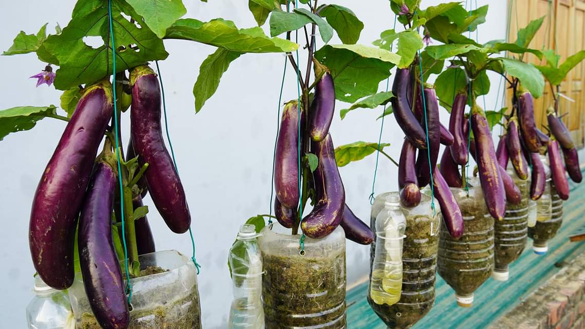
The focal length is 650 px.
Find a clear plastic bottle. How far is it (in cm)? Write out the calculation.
Pixel: (388, 254)
Edge pixels: (384, 303), (393, 195)
Apparent size = √((393 − 384)² + (303 − 195)²) = 108 px
True size ≈ 19.9 cm
Distance from the camera = focal length × true size ÷ apparent size = 650 × 19.9 ÷ 108 = 119.8 cm
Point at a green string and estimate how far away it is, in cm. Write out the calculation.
Pixel: (174, 157)
Edge pixels: (156, 60), (198, 274)
Apparent size = √((198 − 156)² + (274 − 60)²) = 218 px
True size ≈ 28.8 cm
Distance from the camera = focal length × true size ÷ apparent size = 650 × 28.8 ÷ 218 = 85.9 cm
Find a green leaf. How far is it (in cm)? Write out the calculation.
Pixel: (228, 36)
Edge pixels: (168, 28), (297, 47)
Apparent size = √((297 − 168)² + (47 − 28)²) = 130 px
True size ≈ 16.0 cm
Distance from the camera = focal length × true size ÷ apparent size = 650 × 16.0 ÷ 130 = 80.0 cm
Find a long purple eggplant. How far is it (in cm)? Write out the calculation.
Pixel: (67, 187)
Edge pixels: (42, 278), (98, 82)
Apparent size = √((98 − 42)² + (278 − 82)²) = 204 px
True size ≈ 23.5 cm
Distance from the camera = focal length × true size ÷ apparent size = 650 × 23.5 ÷ 204 = 74.9 cm
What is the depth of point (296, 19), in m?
0.878
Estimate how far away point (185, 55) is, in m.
1.592
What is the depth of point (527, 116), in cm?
159.9
